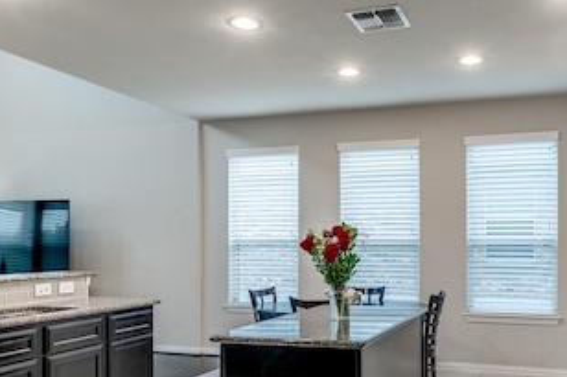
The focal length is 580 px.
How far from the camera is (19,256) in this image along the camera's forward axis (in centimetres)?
754

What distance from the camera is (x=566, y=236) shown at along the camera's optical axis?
5289 millimetres

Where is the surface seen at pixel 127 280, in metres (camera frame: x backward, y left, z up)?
(-7.38, 1.86, -1.15)

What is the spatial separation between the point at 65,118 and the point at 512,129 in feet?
18.1

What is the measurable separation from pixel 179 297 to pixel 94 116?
2.51 metres

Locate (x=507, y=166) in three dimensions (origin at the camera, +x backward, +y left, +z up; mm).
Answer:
(-5621, -2249, 223)

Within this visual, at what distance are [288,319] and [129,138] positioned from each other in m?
4.95

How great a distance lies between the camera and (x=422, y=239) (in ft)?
19.3

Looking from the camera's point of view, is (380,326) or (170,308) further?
(170,308)

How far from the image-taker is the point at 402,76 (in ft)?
16.5

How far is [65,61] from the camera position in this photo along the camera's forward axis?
193 inches

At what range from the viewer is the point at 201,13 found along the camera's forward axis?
385cm

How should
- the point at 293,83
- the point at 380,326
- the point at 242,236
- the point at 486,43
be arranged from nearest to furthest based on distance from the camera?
the point at 380,326
the point at 486,43
the point at 293,83
the point at 242,236

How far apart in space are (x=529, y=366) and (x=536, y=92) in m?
2.68

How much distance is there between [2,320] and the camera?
3299mm

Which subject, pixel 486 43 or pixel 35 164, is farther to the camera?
pixel 35 164

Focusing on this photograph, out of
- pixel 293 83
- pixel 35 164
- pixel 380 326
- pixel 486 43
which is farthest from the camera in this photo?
pixel 35 164

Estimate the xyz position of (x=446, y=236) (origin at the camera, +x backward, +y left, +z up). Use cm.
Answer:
(-579, -168, -49)

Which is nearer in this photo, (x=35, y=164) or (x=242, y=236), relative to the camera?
(x=242, y=236)

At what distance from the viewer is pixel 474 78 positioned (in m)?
4.99

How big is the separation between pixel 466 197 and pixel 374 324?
338 cm

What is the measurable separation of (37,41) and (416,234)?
3.72 meters

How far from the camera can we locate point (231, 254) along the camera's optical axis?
271 inches
